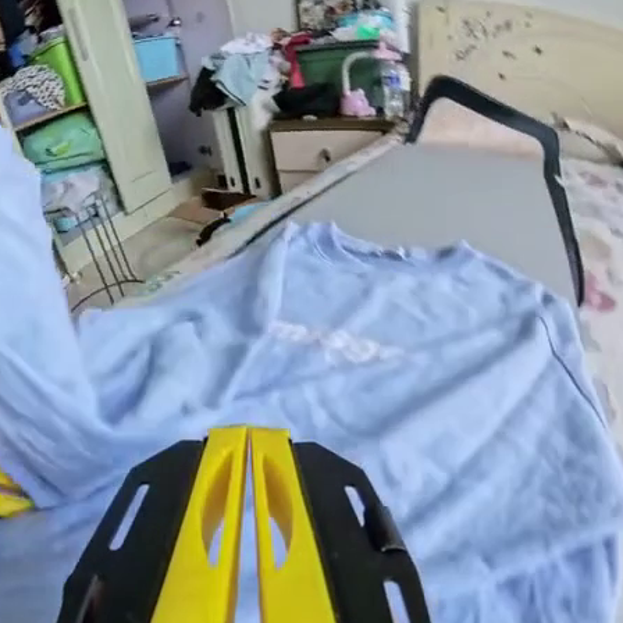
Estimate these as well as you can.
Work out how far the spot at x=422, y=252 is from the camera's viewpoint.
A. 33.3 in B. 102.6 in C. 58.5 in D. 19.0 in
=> D.
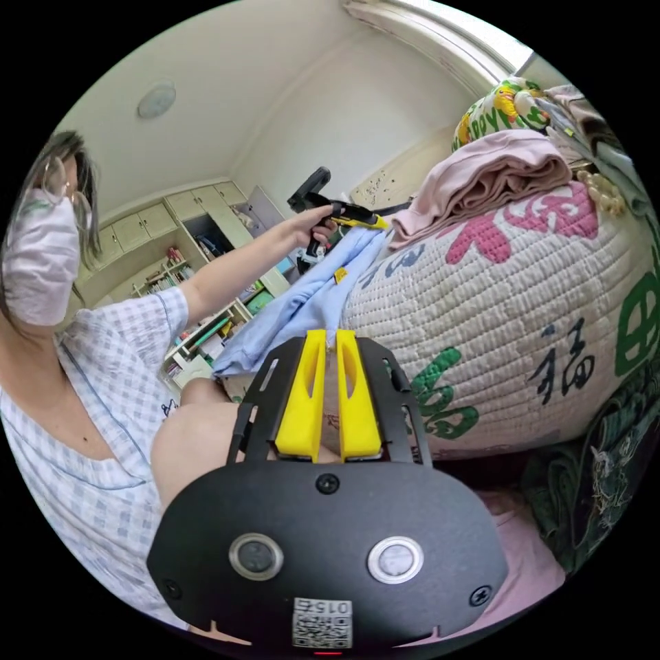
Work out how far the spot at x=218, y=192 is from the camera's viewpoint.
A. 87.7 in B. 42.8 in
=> A.
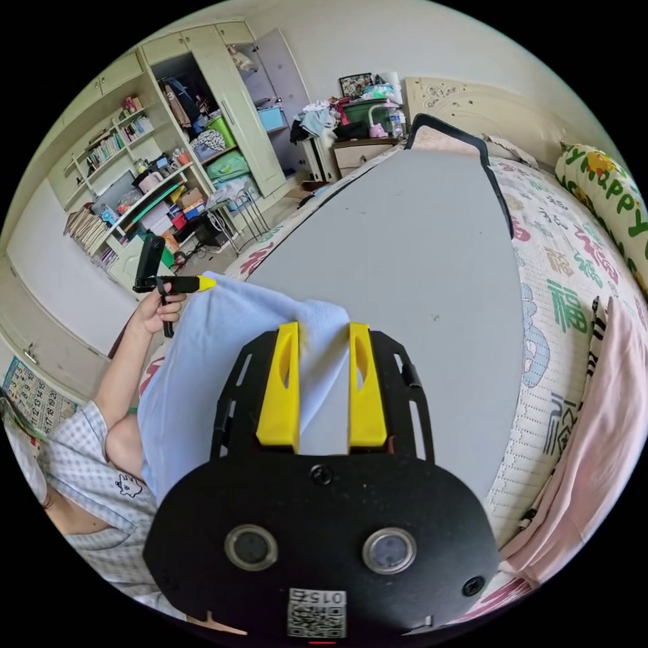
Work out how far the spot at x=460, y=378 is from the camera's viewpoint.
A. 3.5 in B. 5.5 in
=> B.
